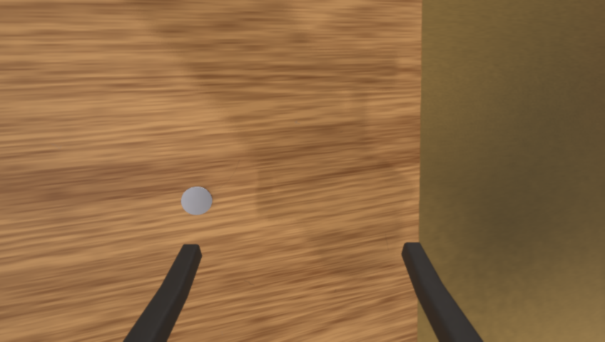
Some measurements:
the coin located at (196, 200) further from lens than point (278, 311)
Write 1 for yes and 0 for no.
0

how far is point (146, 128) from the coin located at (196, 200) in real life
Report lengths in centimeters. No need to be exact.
Roughly 7 cm.

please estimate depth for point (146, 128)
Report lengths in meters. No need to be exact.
That's 0.22 m.

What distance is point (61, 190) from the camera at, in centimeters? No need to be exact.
Roughly 21 cm.

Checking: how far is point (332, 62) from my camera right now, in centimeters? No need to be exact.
About 25 cm from the camera.

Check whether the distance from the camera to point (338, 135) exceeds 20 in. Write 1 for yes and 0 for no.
0

